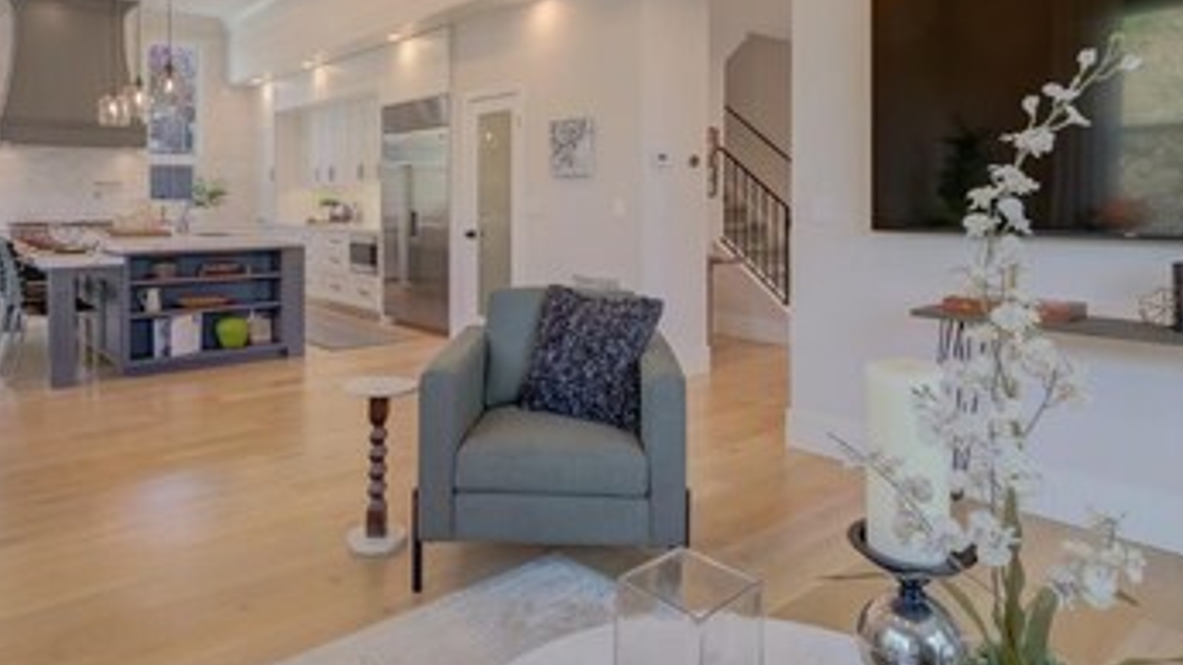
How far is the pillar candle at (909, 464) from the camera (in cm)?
116.0
